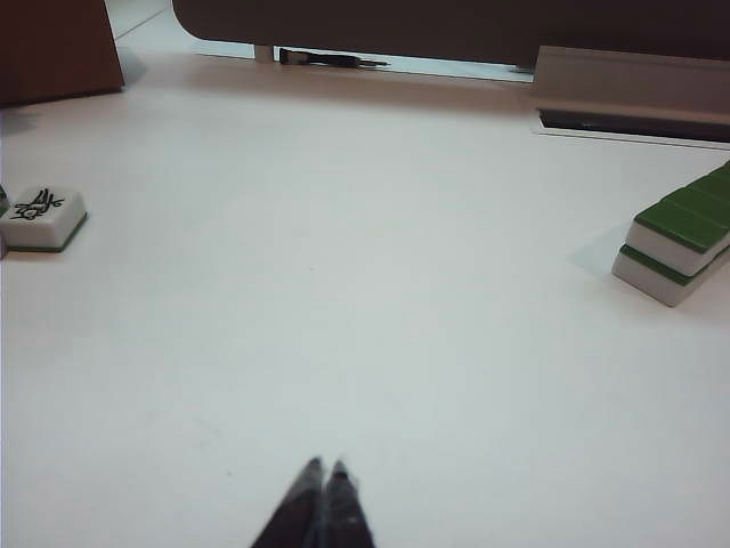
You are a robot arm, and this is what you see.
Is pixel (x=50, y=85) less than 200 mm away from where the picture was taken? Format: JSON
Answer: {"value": false}
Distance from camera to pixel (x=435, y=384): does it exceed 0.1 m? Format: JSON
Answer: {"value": true}
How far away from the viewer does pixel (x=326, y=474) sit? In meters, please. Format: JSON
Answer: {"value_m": 0.219}
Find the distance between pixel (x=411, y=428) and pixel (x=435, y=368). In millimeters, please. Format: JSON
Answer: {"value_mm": 40}
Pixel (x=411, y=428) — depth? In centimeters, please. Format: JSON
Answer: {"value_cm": 23.9}
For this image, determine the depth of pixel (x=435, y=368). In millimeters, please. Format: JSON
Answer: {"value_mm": 269}
